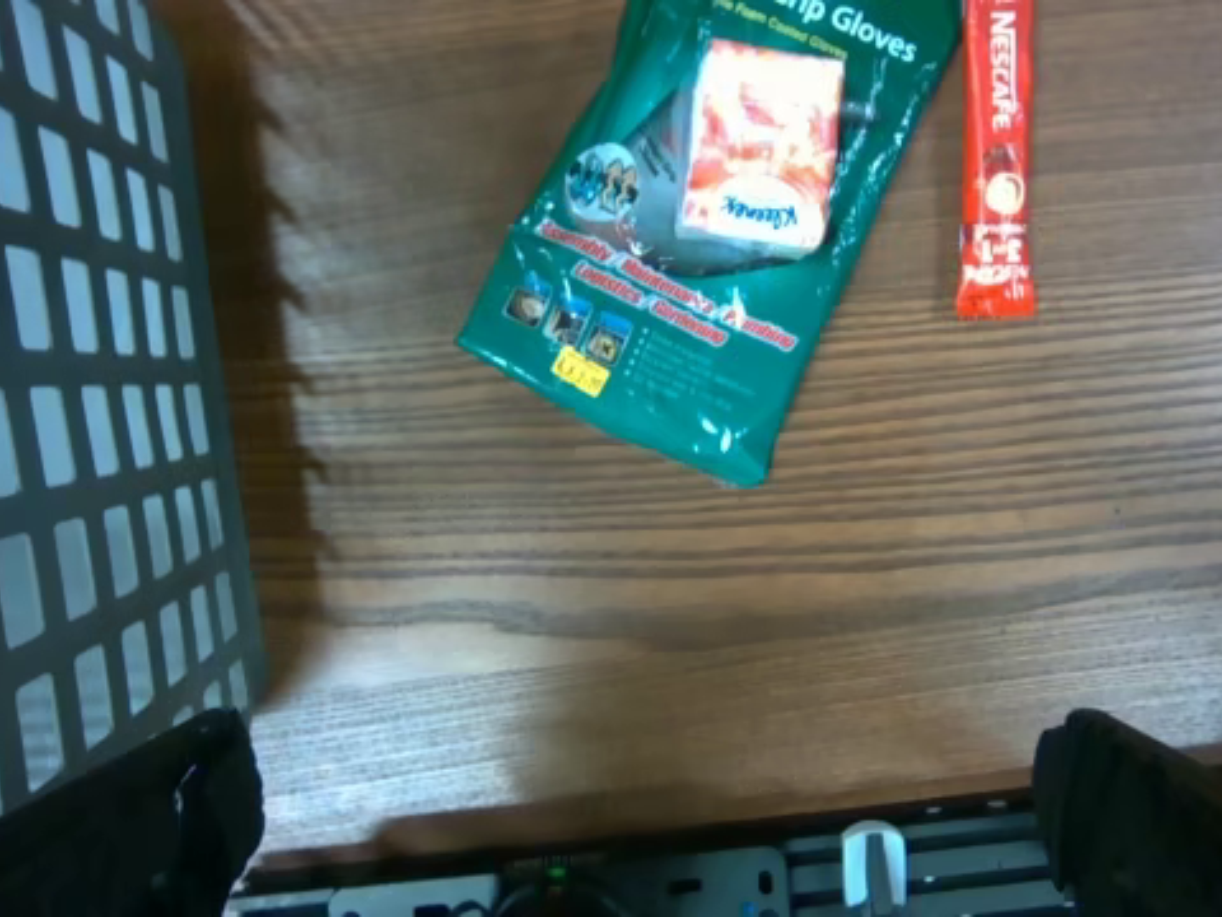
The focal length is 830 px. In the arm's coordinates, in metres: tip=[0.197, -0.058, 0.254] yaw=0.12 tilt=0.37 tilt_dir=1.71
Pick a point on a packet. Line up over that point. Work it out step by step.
Packet: at (994, 291)
Where the gripper would land: (660, 486)
Offset right in the image ≈ 0.138 m
Offset up in the image ≈ 0.085 m
Image right, in the arm's axes = (cos(yaw), sin(yaw)) = (cos(0.12), sin(0.12)) = (0.993, 0.120)
Image up, in the arm's axes = (-sin(yaw), cos(yaw)) = (-0.120, 0.993)
Move = offset right × image right + offset up × image up = 0.138 × (0.993, 0.120) + 0.085 × (-0.120, 0.993) = (0.127, 0.101) m
New position = tip + move = (0.197, -0.058) + (0.127, 0.101) = (0.324, 0.043) m
Length of the move = √(0.127² + 0.101²) = 0.162 m
Lined up already (within 0.02 m)? 0.162 ≥ 0.02, so no
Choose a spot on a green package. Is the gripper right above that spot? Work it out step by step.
Green package: at (688, 233)
Where the gripper would land: (660, 486)
Offset right in the image ≈ 0.010 m
Offset up in the image ≈ 0.102 m
Image right, in the arm's axes = (cos(yaw), sin(yaw)) = (cos(0.12), sin(0.12)) = (0.993, 0.120)
Image up, in the arm's axes = (-sin(yaw), cos(yaw)) = (-0.120, 0.993)
Move = offset right × image right + offset up × image up = 0.010 × (0.993, 0.120) + 0.102 × (-0.120, 0.993) = (-0.002, 0.102) m
New position = tip + move = (0.197, -0.058) + (-0.002, 0.102) = (0.195, 0.044) m
Length of the move = √((-0.002)² + 0.102²) = 0.102 m
Lined up (within 0.02 m)? 0.102 ≥ 0.02, so no
